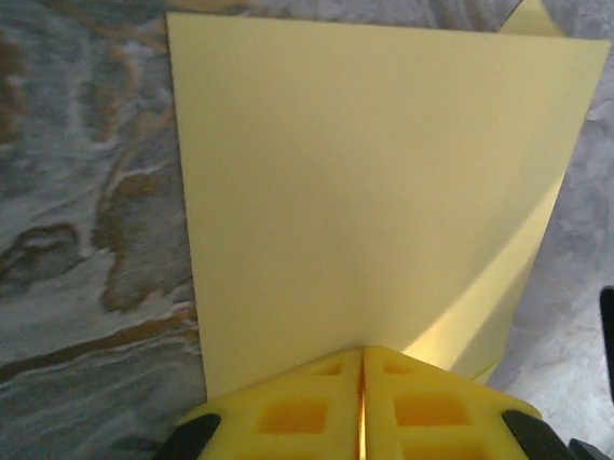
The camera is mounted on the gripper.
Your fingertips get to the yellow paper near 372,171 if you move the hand 0 centimetres to the right, 5 centimetres up and 0 centimetres forward.
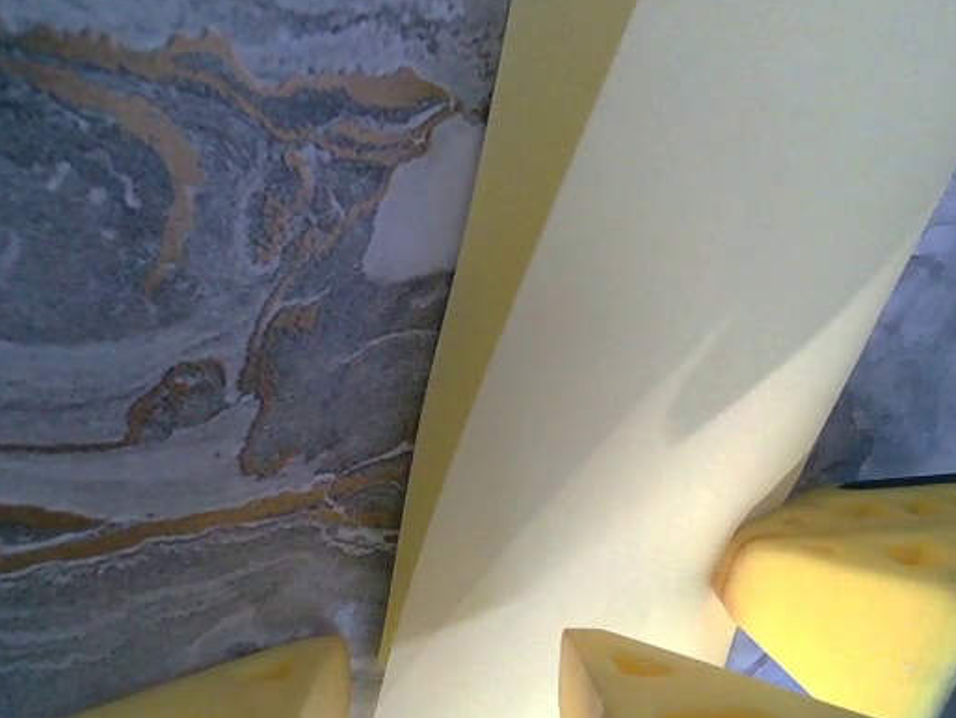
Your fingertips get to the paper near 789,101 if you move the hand 5 centimetres to the right, 7 centimetres up and 4 centimetres forward.
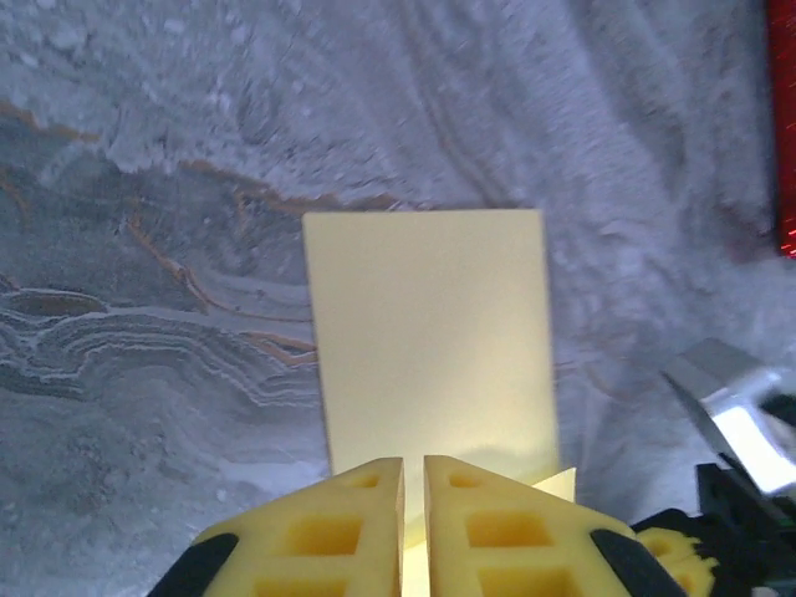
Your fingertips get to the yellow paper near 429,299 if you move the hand 1 centimetre to the right, 0 centimetres up and 8 centimetres forward.
